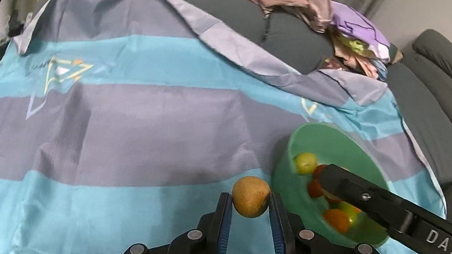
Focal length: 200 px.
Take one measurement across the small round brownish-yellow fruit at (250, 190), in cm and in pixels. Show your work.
Actual size ≈ 2.8 cm
Opposite edges: (247, 217), (253, 176)
Size in the image = √((253 - 247)² + (217 - 176)²) = 41 px
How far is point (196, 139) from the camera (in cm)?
26.9
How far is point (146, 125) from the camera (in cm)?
24.9
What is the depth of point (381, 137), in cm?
55.1
